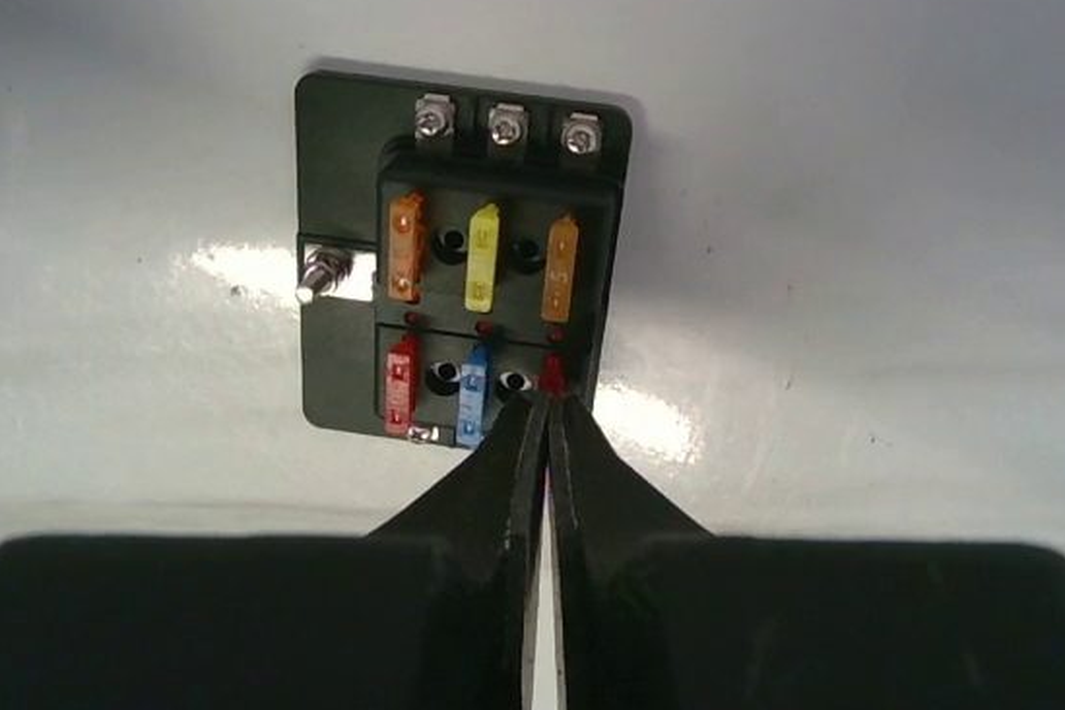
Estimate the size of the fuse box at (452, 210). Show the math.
Actual size ≈ 7.5 cm
Endpoints: (426, 440), (467, 86)
Size in pixels = √((467 - 426)² + (440 - 86)²) = 356 px
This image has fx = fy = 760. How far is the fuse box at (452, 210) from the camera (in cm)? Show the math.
Distance = focal length · actual size / size in pixels = 760 · 7.5 / 356 = 16.0 cm
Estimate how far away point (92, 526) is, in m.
0.218
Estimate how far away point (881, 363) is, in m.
0.174
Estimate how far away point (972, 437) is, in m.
0.179
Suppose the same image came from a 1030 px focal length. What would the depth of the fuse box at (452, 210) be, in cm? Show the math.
Distance = focal length · actual size / size in pixels = 1030 · 7.5 / 356 = 21.7 cm
